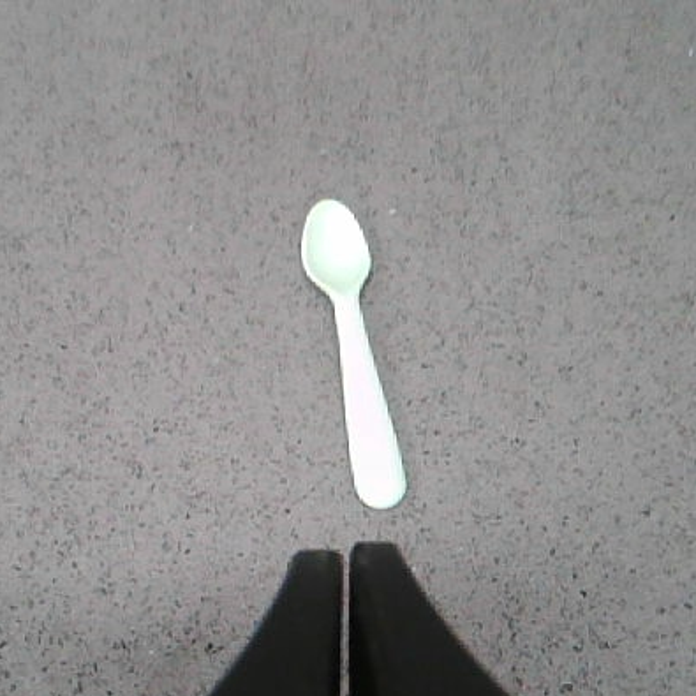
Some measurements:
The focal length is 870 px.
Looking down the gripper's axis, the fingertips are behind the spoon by 12.2 inches.
